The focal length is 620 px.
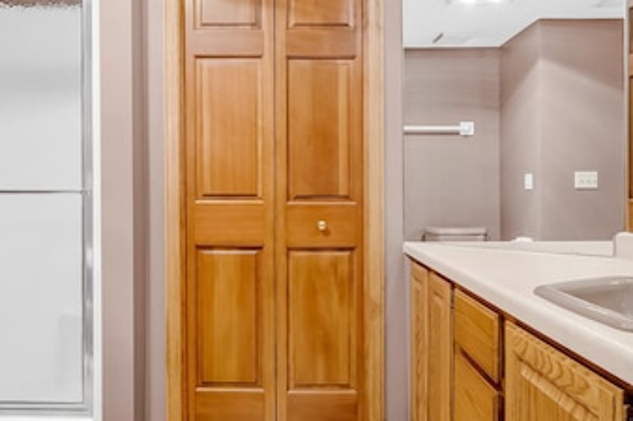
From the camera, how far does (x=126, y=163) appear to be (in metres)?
2.41

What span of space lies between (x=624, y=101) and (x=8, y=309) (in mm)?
2497

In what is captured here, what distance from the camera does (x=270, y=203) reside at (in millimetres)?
2645

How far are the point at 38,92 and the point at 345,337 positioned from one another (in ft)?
5.55

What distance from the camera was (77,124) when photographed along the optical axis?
260 cm

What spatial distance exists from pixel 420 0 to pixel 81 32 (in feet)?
4.72

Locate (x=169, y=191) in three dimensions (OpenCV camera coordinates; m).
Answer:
(-0.62, -0.08, 2.56)

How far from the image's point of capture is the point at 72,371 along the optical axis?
2603mm

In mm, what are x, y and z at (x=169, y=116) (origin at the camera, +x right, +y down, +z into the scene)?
(-621, -391, 2565)

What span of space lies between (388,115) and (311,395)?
4.06 feet

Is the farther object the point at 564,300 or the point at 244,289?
the point at 244,289

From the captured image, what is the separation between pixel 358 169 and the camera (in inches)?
106

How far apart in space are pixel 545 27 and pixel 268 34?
42.3 inches

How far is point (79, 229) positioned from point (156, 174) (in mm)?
419

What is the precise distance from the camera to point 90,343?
2540 millimetres

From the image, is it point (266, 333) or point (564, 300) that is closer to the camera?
point (564, 300)

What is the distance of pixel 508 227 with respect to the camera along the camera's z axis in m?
2.59

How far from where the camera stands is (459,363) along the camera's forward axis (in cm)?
181

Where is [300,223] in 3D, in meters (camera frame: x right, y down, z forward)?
(-0.08, 0.06, 2.66)

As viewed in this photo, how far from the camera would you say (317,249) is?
2674 mm
